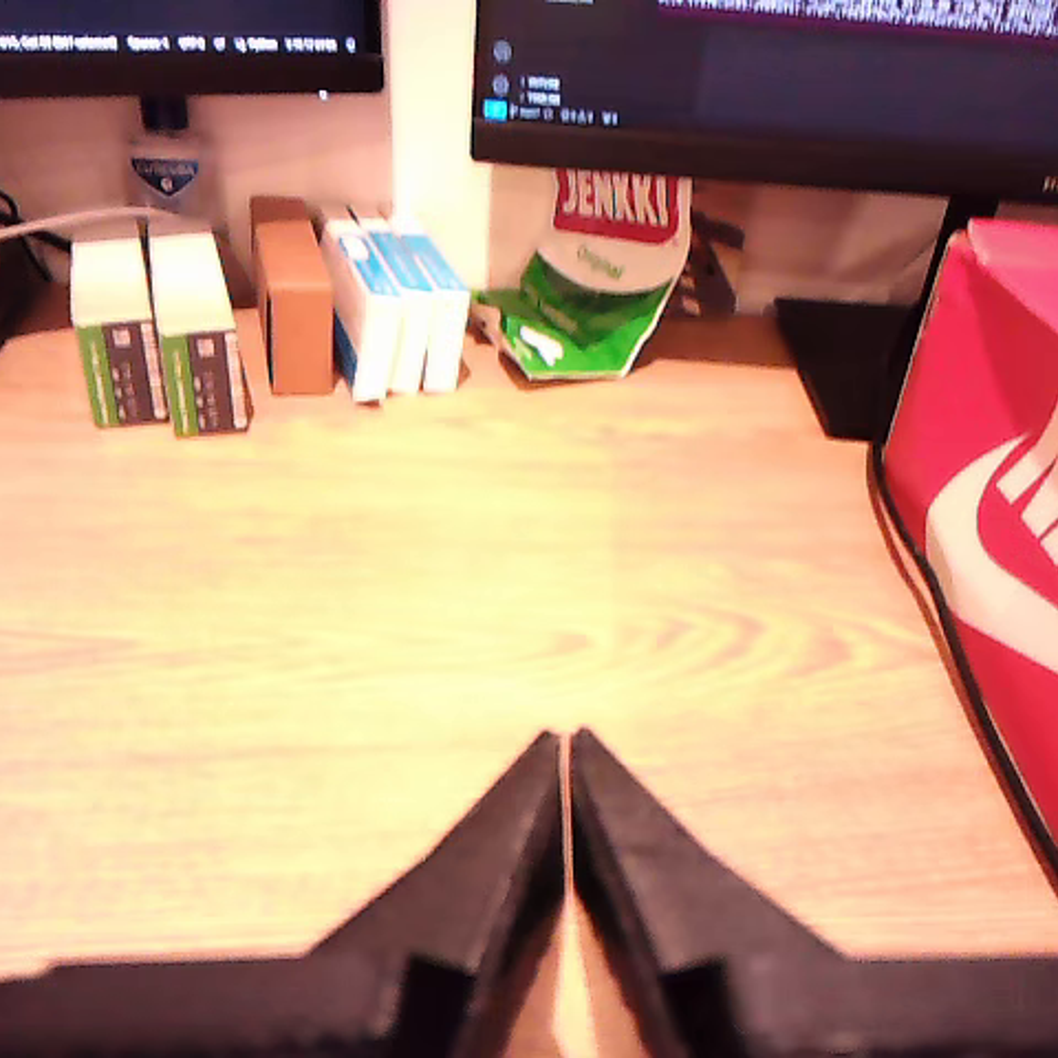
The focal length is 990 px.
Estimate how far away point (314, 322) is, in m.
0.469
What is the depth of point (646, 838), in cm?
9.9
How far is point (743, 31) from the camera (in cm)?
43.0
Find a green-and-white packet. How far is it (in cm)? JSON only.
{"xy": [587, 287], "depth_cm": 56.2}
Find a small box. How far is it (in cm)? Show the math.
Location: (164, 331)
Opposite edges: (160, 332), (232, 322)
Apparent size = √((232 - 160)² + (332 - 322)²) = 73 px
Actual size ≈ 2.9 cm
Depth = focal length · actual size / apparent size = 990 · 2.9 / 73 = 39.3 cm
